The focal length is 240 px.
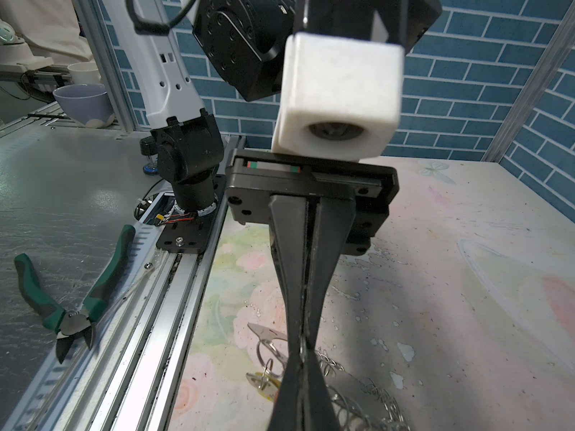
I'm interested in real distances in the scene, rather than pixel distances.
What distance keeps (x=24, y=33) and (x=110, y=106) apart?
636 mm

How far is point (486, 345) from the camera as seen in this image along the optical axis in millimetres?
282

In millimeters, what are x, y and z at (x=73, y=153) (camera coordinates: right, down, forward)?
(-467, -126, 562)

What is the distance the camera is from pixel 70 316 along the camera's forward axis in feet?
0.912

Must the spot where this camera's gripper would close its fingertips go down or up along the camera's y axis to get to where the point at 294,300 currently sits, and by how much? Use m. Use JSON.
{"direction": "up", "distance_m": 0.018}

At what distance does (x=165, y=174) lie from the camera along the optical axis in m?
0.352

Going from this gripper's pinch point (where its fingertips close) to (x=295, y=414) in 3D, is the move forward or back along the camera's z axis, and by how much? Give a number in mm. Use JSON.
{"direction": "back", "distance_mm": 29}

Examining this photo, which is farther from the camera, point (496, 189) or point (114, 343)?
point (496, 189)

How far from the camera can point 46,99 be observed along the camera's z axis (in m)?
0.981

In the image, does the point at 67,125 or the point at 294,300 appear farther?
the point at 67,125

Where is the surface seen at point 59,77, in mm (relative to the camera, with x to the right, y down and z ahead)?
(-804, -455, 926)

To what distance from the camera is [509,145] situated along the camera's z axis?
2.179 ft

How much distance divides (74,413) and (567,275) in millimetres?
677

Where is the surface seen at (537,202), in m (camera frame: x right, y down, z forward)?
(0.571, -0.028, 0.526)

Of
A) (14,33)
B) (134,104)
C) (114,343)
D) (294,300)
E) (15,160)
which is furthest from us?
(14,33)

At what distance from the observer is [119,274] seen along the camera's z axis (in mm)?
328

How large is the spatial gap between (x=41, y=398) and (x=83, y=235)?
216 mm

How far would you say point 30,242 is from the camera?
370 mm

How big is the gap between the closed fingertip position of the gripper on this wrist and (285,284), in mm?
31

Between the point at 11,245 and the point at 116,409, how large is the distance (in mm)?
298

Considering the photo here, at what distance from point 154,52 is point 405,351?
0.428m

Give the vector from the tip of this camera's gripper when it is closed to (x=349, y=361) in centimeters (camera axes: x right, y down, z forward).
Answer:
(6.6, 9.9, 17.2)

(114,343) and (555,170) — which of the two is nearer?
(114,343)

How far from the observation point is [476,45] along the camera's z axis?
1.814 ft

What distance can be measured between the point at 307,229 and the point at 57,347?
11.83 inches

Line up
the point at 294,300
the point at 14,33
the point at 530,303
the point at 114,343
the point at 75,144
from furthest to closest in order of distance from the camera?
the point at 14,33 > the point at 75,144 > the point at 530,303 > the point at 114,343 > the point at 294,300

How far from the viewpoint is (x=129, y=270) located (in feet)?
1.125
